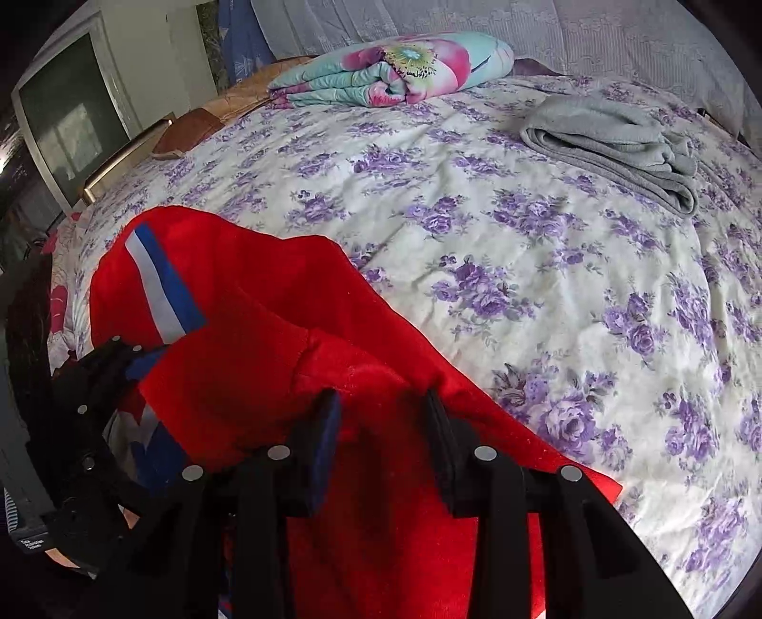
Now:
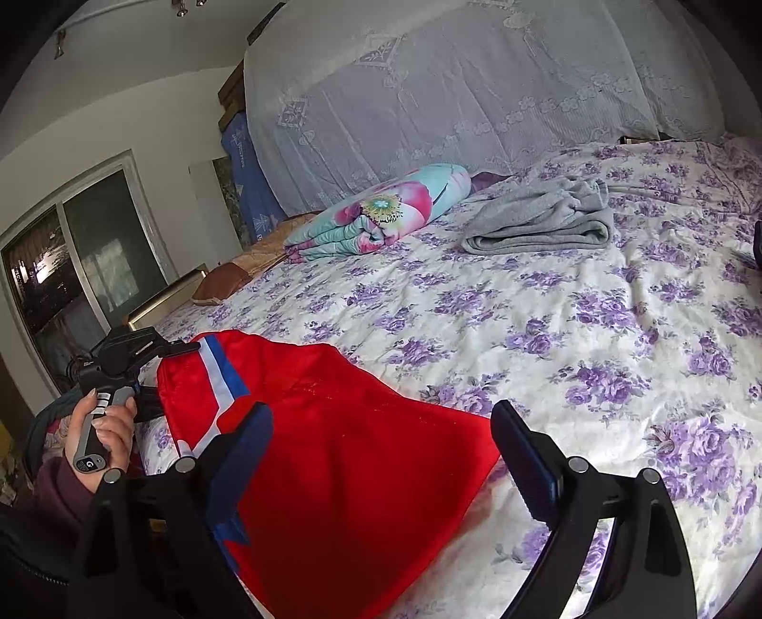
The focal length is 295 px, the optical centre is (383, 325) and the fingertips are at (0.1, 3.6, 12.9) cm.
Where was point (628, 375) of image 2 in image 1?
[711, 426]
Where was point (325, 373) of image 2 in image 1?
[328, 296]
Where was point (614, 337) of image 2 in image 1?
[702, 360]
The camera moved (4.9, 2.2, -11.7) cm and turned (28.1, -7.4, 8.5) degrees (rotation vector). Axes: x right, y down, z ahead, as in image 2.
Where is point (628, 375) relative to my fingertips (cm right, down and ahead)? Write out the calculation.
Same point in image 1: (711, 426)
Lens distortion: too large to triangulate
Depth by eye ≈ 14.0 cm
Right of the camera ≈ 16.0 cm
Down from the camera ≈ 3.3 cm
From the fingertips = (right, down, depth) − fingertips = (16.0, 3.3, 14.0) − (0.1, 3.6, 12.9) = (15.9, -0.3, 1.1) cm
If I closed now, would that point be between the fingertips? no
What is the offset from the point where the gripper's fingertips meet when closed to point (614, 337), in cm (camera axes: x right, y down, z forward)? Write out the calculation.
Same point in image 1: (702, 360)
Lens distortion: too large to triangulate
Depth by eye ≈ 17.5 cm
Right of the camera ≈ 17.9 cm
Down from the camera ≈ 0.9 cm
From the fingertips = (right, down, depth) − fingertips = (17.9, 0.9, 17.5) − (0.1, 3.6, 12.9) = (17.8, -2.7, 4.6) cm
If I closed now, would that point be between the fingertips? no
